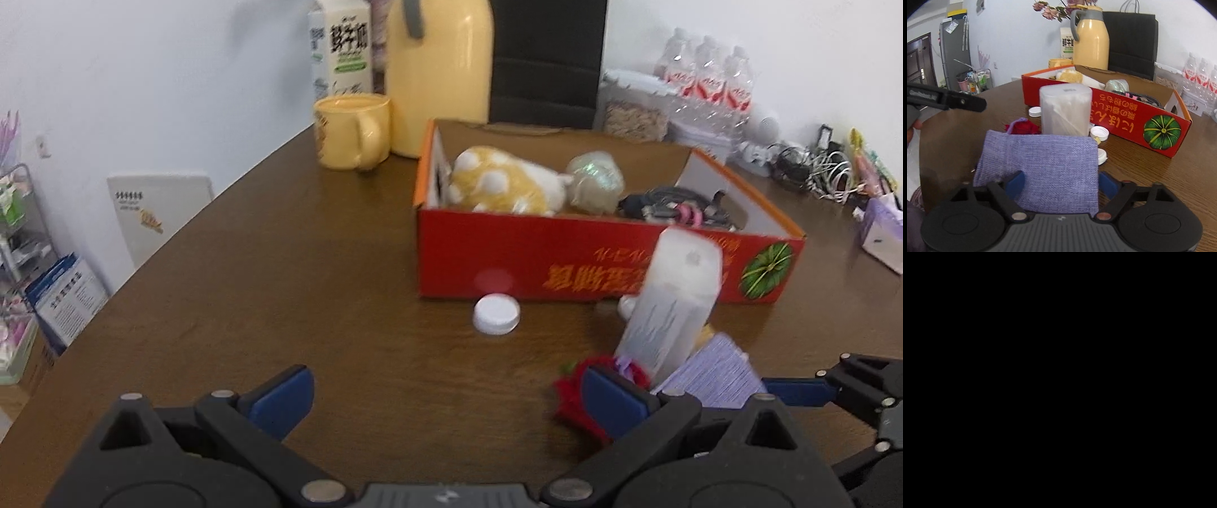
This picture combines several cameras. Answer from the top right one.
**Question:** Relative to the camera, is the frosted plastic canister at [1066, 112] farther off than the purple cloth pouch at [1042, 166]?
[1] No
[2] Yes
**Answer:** 2

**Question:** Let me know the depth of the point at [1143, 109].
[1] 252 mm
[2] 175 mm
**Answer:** 2

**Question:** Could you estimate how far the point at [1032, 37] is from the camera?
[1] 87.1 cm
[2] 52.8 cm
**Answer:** 1

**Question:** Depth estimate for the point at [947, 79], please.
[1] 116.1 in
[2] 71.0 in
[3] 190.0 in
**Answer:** 2

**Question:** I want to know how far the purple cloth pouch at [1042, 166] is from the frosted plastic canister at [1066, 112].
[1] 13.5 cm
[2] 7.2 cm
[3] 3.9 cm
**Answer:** 2

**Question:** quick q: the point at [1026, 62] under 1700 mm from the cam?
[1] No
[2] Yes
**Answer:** 2

